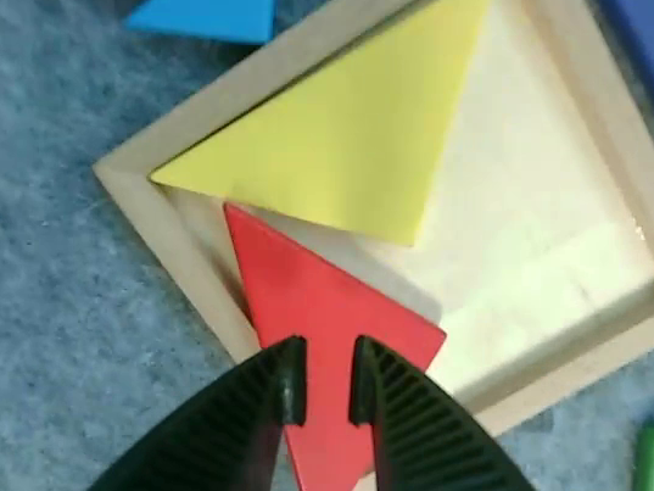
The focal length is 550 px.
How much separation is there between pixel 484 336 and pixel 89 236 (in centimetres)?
11.2

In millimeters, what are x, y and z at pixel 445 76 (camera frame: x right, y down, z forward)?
(28, -40, 131)

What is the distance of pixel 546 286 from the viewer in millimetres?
151

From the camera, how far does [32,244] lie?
149 mm

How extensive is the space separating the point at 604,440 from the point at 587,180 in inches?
3.14

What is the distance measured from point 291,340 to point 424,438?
0.121ft

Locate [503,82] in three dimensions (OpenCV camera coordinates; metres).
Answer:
(0.045, -0.041, 0.139)

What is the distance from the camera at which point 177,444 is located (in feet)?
0.29

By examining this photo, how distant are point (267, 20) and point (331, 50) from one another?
16mm

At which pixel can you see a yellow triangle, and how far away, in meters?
[351, 151], 0.135 meters

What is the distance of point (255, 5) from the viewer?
129mm

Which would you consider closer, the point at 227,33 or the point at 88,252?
the point at 227,33

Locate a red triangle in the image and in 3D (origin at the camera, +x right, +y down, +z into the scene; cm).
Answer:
[334, 322], at (0.2, 2.0, 14.1)

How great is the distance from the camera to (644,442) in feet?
0.53

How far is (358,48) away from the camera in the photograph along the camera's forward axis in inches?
5.07

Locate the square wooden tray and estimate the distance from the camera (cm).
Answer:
(291, 63), 13.1 cm

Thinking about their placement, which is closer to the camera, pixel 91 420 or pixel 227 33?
pixel 227 33

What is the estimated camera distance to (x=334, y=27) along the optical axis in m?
0.13

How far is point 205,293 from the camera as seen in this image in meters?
0.14
